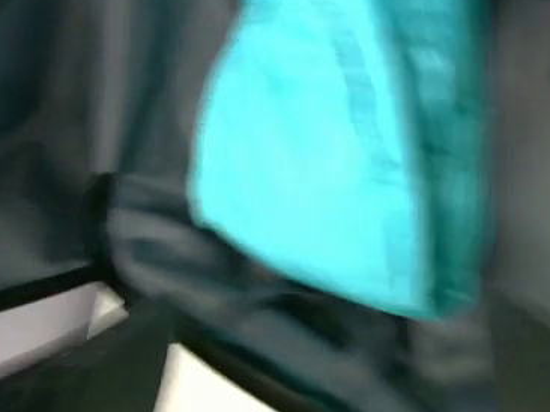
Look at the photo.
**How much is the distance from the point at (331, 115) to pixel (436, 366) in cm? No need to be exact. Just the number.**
16

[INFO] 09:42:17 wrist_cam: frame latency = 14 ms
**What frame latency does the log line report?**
The log line reports a frame latency of 14 ms.

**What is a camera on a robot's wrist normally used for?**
It is used to give the robot a close view of what its gripper is working on.

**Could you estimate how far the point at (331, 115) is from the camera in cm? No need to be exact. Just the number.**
31

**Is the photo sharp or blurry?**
Blurry

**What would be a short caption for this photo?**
Blurry turquoise fabric item on dark material

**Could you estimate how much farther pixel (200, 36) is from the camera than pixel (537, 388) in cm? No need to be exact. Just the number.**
41

